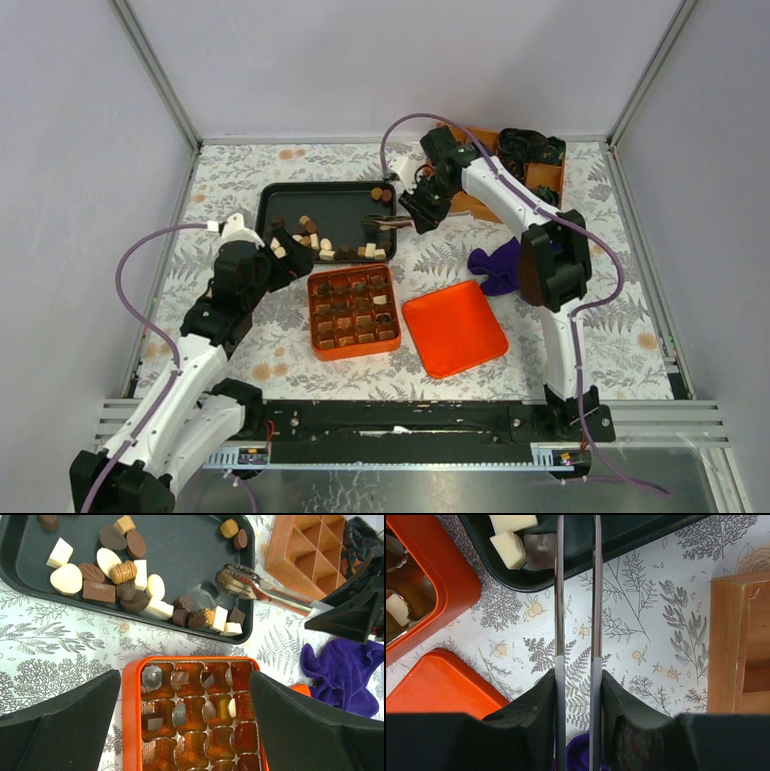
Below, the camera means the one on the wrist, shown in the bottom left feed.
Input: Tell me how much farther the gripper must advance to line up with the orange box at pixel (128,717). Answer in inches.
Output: Close to 0.8 in.
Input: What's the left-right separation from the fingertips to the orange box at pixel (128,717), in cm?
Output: Maybe 6.4 cm left.
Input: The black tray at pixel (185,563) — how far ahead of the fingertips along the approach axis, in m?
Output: About 0.245 m along the axis.
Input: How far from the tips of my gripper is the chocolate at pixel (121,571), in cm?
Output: About 17.6 cm straight-line.
